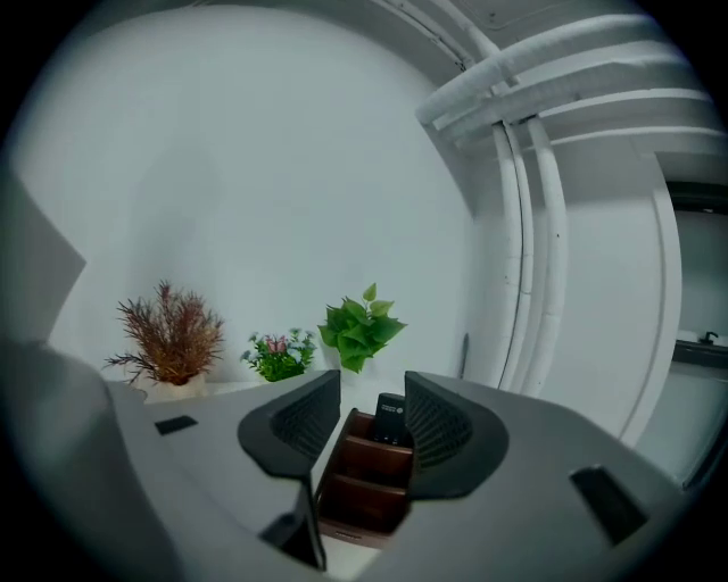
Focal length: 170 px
Now find how far the black remote control at (391,418) is from point (396,173). [millimetres] Answer in JSON. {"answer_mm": 796}
Which one is more in the foreground, the black remote control at (391,418) or point (443,200)? Answer in JSON. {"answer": "black remote control at (391,418)"}
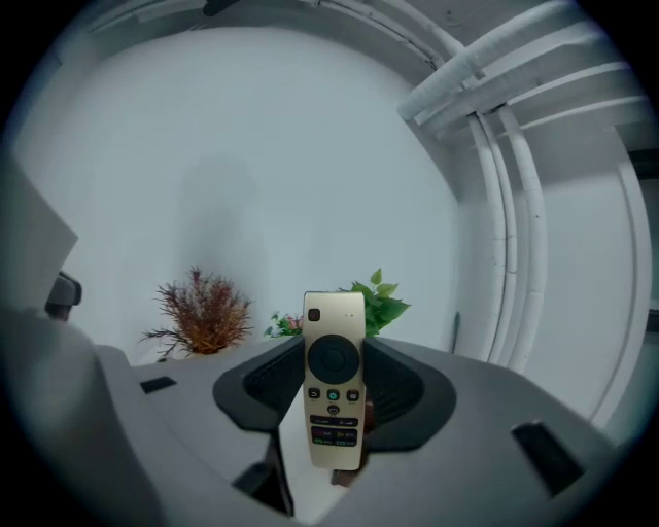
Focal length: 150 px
Now find how far point (276,178) is from point (221,320). [millimetres] Answer in JSON. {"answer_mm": 457}
Which one is more in the foreground, point (254,169) or point (221,320)? Answer in JSON. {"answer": "point (221,320)"}
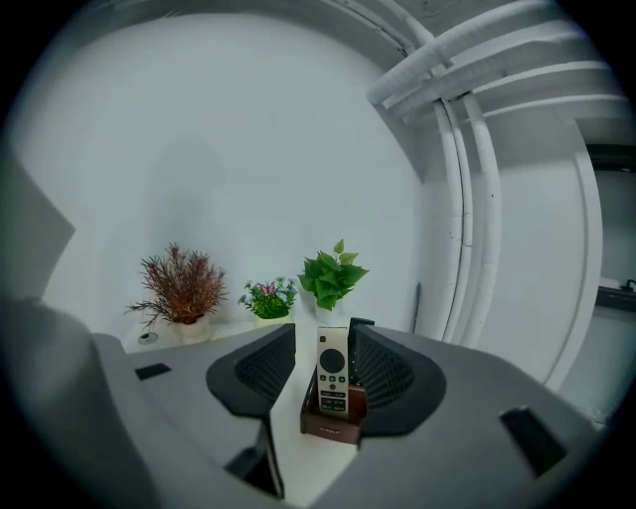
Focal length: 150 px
Now find how far the slim white remote control at (331,368) is from point (446,329). [millimetres] Answer in JSON. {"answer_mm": 849}
Which one is more in the foreground, the slim white remote control at (331,368) or point (446,329)? Answer in JSON. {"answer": "slim white remote control at (331,368)"}
